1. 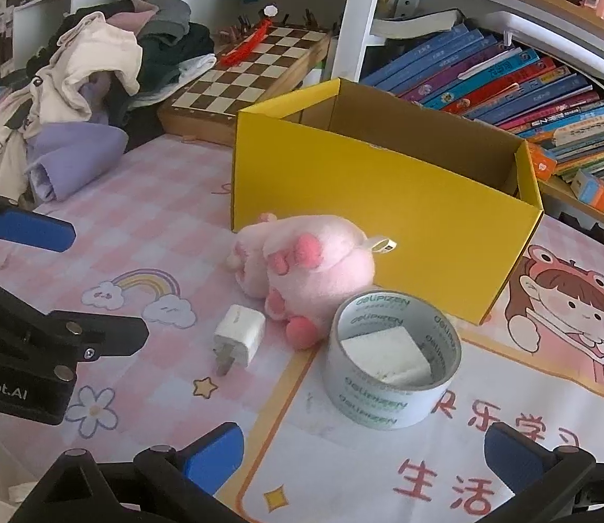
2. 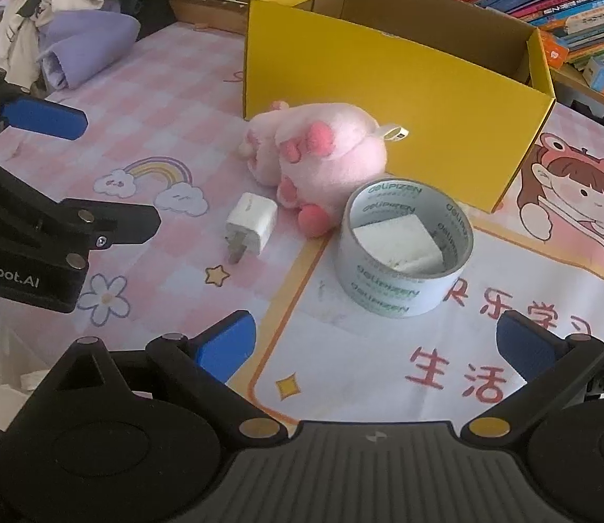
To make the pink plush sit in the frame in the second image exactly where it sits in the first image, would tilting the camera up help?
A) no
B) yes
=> B
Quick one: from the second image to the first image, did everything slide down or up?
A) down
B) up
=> A
